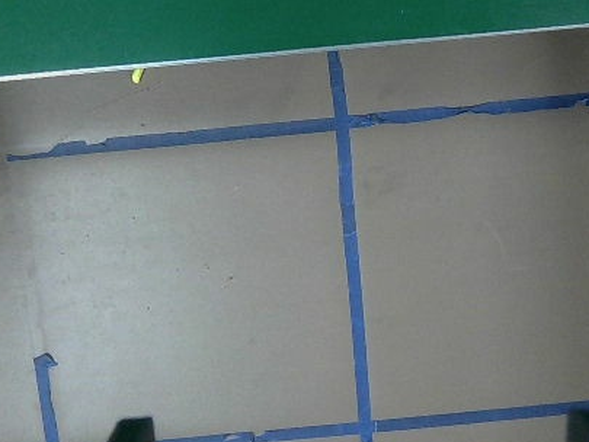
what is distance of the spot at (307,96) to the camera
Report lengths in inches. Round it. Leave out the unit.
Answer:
19
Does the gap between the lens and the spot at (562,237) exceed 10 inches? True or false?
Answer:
true
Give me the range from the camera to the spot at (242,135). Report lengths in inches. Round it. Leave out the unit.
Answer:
20
